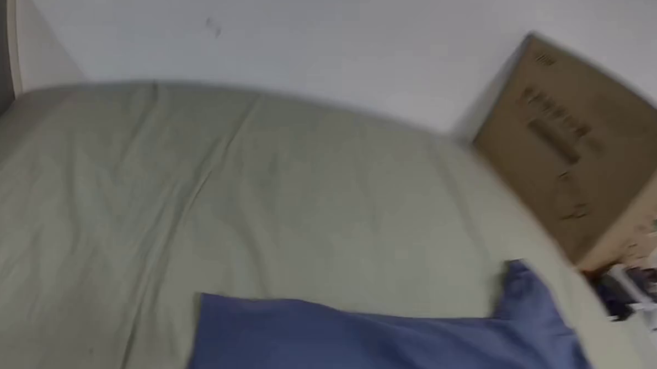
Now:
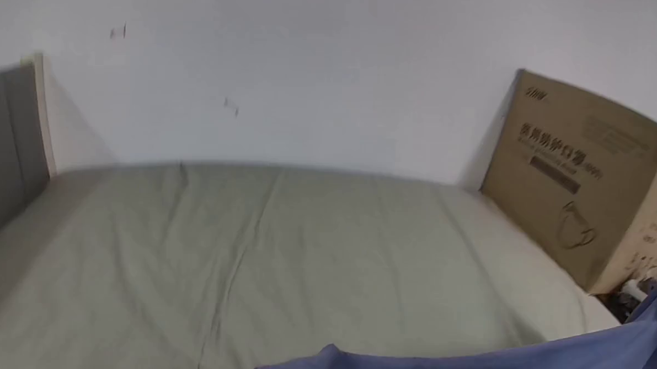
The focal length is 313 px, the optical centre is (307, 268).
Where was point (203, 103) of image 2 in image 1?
[184, 20]
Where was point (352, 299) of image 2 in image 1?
[324, 236]
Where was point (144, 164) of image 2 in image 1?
[114, 82]
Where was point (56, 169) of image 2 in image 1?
[22, 88]
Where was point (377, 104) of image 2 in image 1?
[375, 38]
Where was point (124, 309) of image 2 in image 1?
[69, 233]
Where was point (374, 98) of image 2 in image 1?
[372, 31]
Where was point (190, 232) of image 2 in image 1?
[151, 151]
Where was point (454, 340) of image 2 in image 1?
[433, 293]
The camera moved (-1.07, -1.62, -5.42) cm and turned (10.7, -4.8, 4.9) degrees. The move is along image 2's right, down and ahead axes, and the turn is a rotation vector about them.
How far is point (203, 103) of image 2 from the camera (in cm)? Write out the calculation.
In image 1: (184, 20)
Lens distortion: too large to triangulate
Depth by eye ~ 76.7 cm
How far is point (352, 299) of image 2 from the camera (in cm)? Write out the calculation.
In image 1: (324, 236)
Lens distortion: small
With the camera's turn undone = (324, 236) rotated by (-10.7, 4.8, -4.9) degrees = (350, 292)
Shift in y = 292 - 299 = -7 px, too small to triangulate
Depth by eye ~ 47.9 cm
